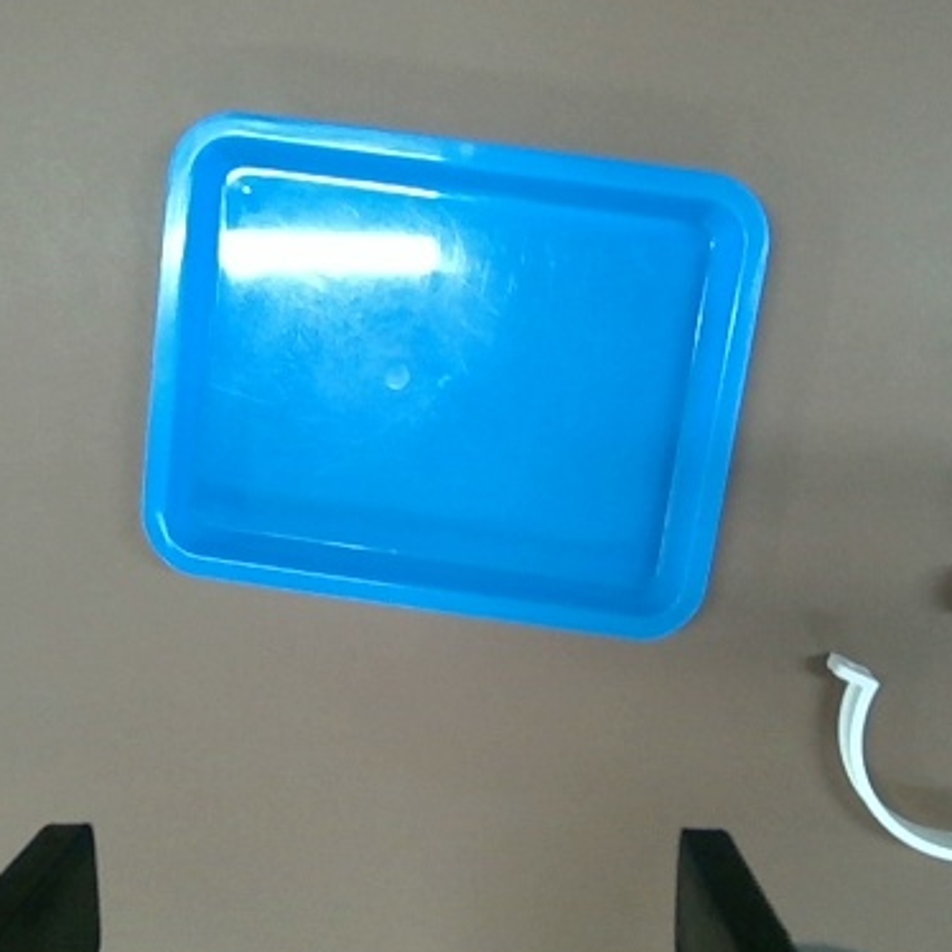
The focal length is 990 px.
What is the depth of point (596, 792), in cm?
62.4
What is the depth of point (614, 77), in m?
0.550
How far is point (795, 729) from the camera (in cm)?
61.1
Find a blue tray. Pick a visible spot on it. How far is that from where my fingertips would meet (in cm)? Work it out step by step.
Where the fingertips would meet: at (386, 885), depth: about 16.4 cm
Blue tray: at (449, 362), depth: about 58.3 cm
Ahead = object depth - fingertip depth = 58.3 - 16.4 = 41.9 cm
Right of the fingertips: about 1.1 cm
Down from the fingertips: about -15.0 cm
Straight-line distance = sqrt(ahead^2 + right^2 + down^2) = sqrt(41.9^2 + 1.1^2 + (-15.0)^2) = 44.5 cm
